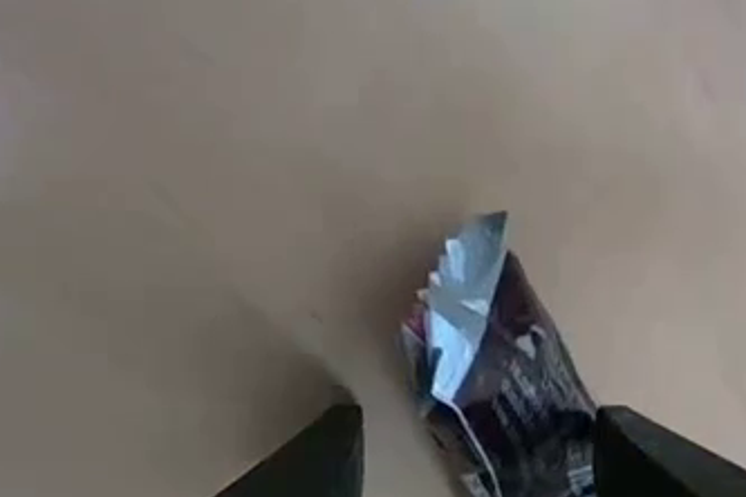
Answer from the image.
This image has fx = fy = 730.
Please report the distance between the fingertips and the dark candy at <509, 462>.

About 0.8 centimeters.

